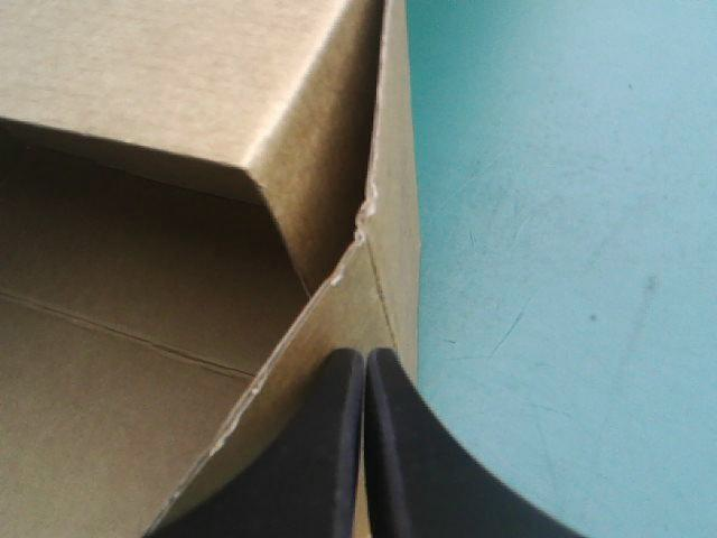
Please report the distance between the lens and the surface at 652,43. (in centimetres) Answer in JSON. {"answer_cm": 38.3}
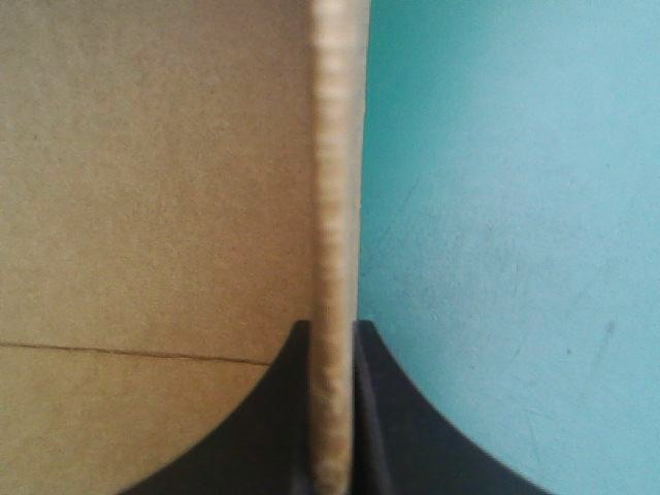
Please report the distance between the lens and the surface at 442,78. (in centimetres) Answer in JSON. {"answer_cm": 51.0}
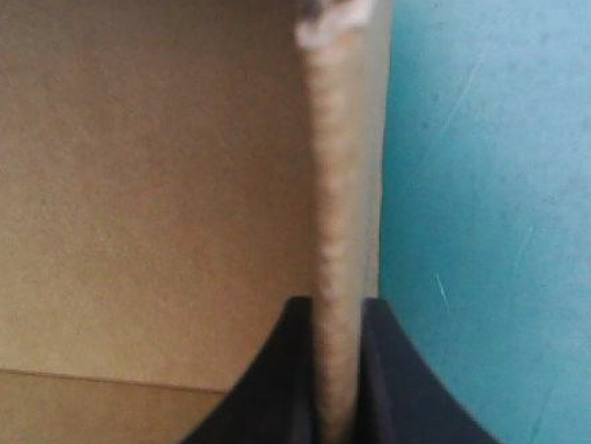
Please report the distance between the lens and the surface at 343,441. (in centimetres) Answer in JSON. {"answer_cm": 10.3}
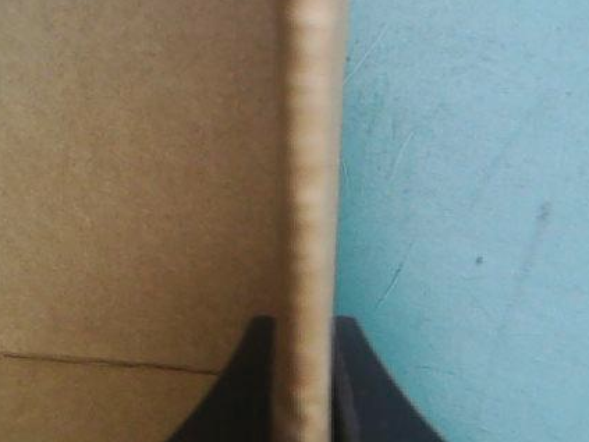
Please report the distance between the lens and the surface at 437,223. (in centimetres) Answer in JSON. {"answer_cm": 32.7}
